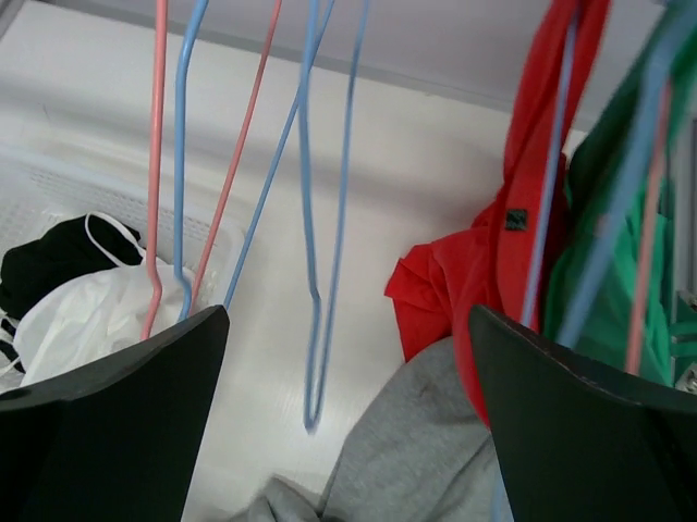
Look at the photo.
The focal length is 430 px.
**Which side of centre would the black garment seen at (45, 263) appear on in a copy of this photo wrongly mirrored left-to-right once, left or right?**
right

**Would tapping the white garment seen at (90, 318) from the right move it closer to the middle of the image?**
no

